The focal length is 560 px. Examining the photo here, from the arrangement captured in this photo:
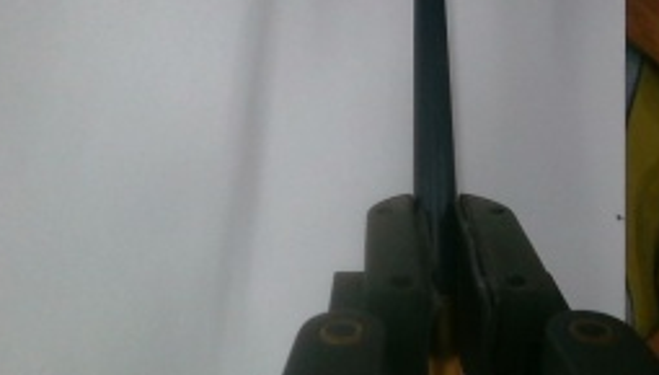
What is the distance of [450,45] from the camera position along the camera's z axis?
0.641ft

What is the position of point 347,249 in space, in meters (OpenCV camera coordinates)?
(0.006, 0.020, 0.180)

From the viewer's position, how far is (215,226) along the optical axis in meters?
0.180

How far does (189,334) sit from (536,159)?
4.98 inches

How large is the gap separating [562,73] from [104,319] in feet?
0.563

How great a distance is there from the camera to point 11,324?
0.565 feet

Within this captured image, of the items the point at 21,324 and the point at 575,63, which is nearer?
the point at 21,324

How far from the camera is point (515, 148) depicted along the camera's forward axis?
0.618 feet

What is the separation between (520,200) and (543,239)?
0.050 feet

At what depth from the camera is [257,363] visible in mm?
172

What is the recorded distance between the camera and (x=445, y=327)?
8.8cm

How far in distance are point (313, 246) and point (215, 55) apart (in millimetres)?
72

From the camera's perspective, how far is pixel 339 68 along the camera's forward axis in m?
0.192

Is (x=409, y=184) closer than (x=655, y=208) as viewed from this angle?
Yes

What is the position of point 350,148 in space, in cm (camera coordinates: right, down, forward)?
(0.7, -1.3, 18.7)

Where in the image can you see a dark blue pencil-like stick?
[430,53]

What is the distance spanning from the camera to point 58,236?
178mm
